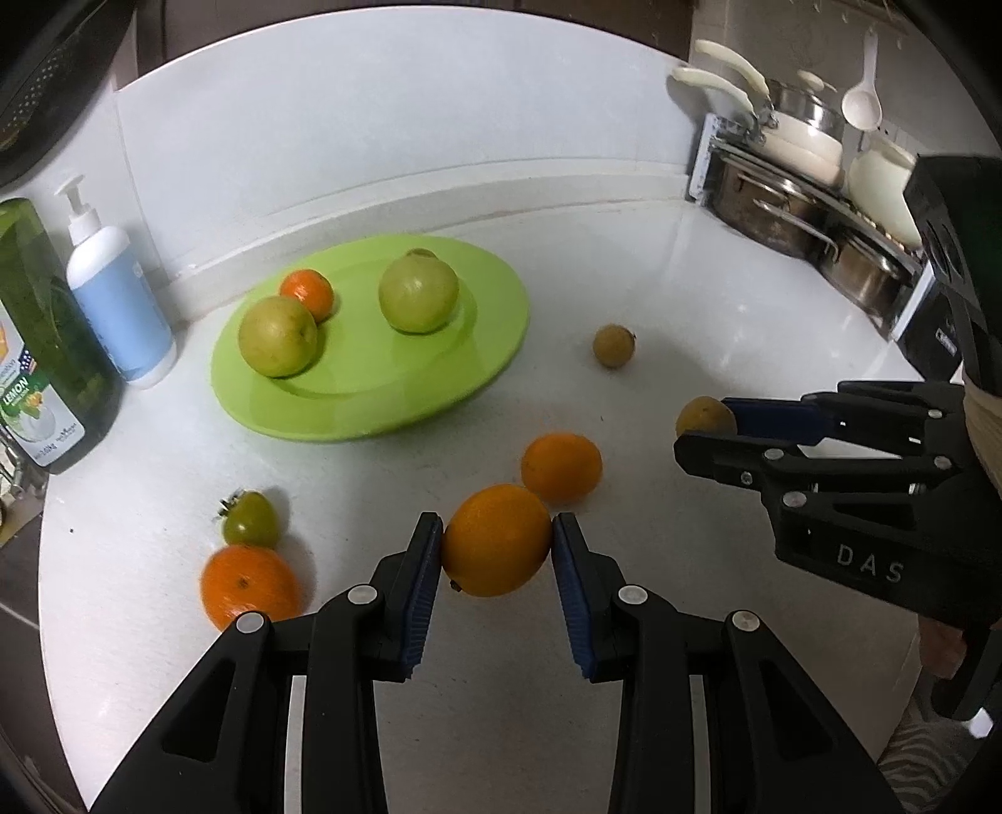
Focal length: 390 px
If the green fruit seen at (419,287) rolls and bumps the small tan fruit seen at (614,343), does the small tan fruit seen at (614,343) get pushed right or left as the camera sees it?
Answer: Right
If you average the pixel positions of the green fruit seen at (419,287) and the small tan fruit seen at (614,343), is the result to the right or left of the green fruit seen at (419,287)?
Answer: Right
